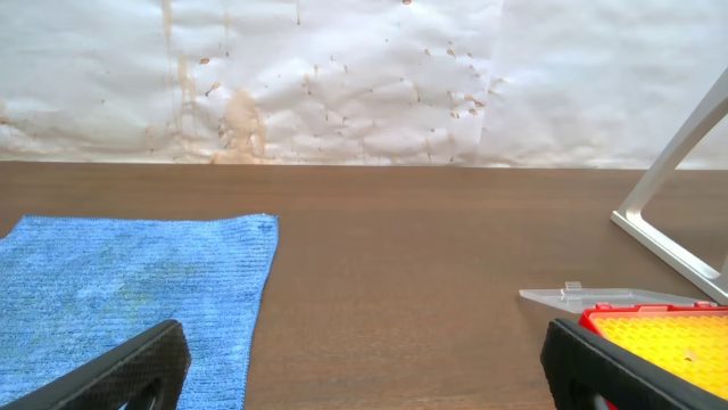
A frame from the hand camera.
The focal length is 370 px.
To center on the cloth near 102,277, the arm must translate left.
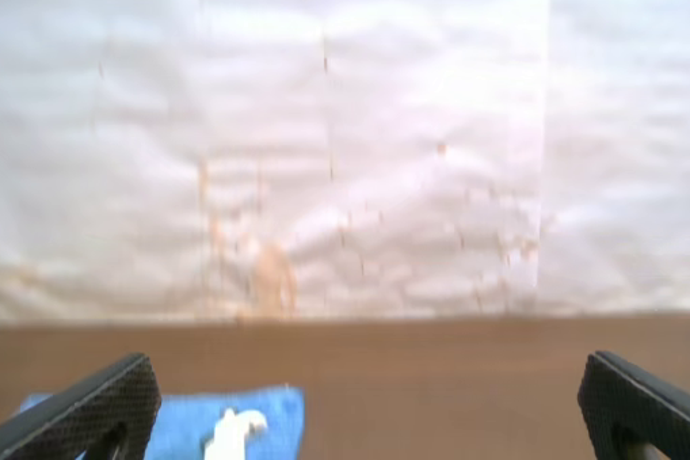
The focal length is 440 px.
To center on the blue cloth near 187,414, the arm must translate left.
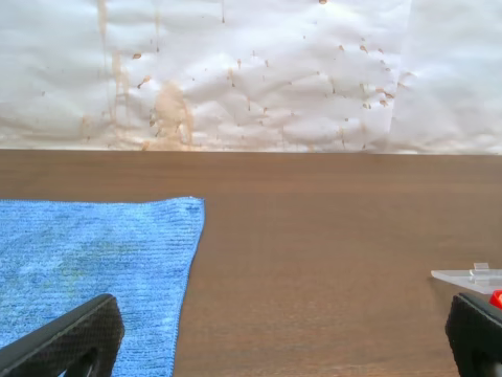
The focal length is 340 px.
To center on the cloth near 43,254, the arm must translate left.
